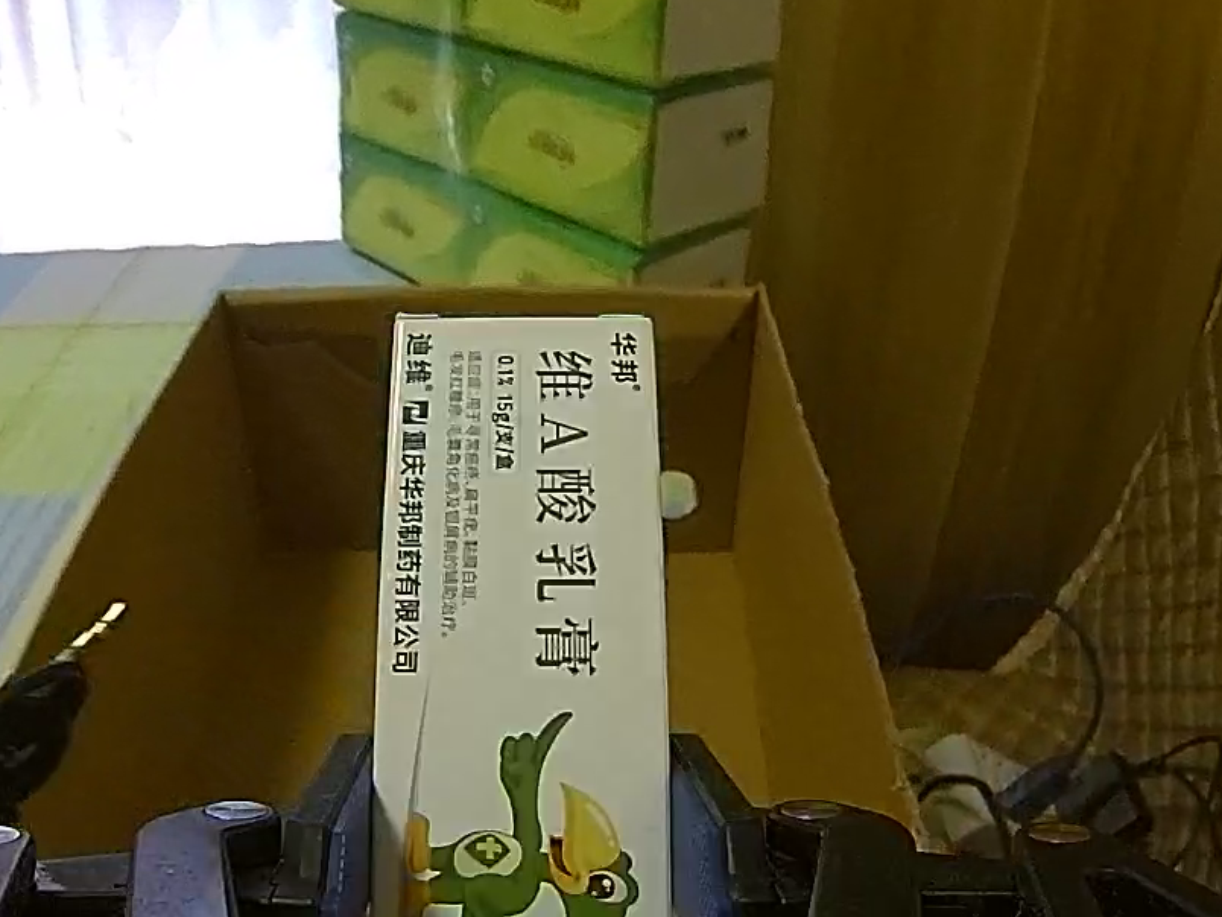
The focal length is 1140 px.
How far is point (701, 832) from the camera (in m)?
0.11
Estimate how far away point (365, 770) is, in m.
0.13
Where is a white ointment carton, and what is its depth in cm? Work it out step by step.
Pixel: (525, 654)
Opposite edges: (376, 695), (667, 695)
Size in pixels = 667 - 376 = 291 px
Physical size ≈ 3.5 cm
Depth = focal length · physical size / size in pixels = 1140 · 3.5 / 291 = 13.7 cm
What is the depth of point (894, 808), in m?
0.23
